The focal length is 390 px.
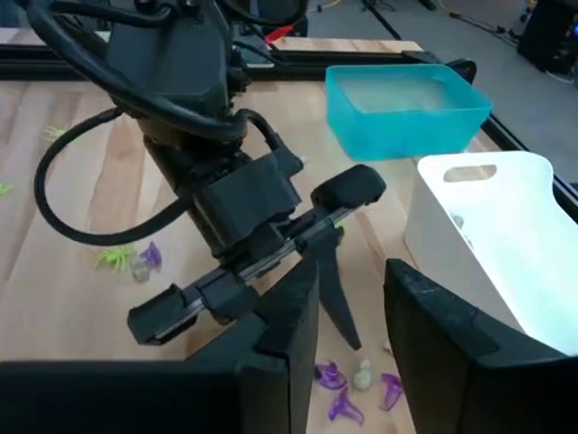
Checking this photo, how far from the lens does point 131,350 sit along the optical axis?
279 millimetres

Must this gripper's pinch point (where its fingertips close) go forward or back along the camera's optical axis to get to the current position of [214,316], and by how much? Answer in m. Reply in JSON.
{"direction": "forward", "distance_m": 0.127}

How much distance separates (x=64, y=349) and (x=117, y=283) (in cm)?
5.8

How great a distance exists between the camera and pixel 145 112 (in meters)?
0.176

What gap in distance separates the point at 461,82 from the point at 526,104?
244.3cm

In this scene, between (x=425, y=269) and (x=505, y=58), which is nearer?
(x=425, y=269)

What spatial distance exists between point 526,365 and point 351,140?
423mm

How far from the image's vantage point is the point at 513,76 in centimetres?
278.2

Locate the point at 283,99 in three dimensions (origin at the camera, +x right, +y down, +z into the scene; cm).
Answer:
(-0.6, -16.8, 56.0)

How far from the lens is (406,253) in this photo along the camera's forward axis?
35.7 cm

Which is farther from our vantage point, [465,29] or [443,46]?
[465,29]

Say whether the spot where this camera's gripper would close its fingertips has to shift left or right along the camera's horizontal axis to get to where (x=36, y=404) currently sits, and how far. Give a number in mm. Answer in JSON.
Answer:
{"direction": "left", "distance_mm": 42}

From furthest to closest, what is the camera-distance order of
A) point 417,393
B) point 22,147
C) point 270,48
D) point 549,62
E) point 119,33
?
point 549,62 > point 270,48 > point 22,147 > point 119,33 > point 417,393

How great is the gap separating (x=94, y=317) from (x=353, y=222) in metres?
0.233

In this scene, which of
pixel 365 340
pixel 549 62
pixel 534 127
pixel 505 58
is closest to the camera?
pixel 365 340

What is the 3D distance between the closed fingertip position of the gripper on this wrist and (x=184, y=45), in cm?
16.2

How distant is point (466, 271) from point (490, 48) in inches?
143.64

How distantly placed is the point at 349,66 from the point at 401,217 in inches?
8.78

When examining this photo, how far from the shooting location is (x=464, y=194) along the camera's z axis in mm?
364

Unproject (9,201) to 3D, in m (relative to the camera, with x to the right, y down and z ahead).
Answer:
(-0.255, -0.014, 0.379)

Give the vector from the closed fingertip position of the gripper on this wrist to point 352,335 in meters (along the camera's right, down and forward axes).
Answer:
(0.021, 0.059, 0.144)

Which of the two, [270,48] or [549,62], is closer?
[270,48]

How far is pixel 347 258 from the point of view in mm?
350

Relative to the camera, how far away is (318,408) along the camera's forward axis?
25.5 centimetres

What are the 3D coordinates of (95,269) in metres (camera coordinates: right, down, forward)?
(-0.154, 0.042, 0.328)

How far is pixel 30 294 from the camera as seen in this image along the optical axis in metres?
0.309

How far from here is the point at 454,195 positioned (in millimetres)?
361
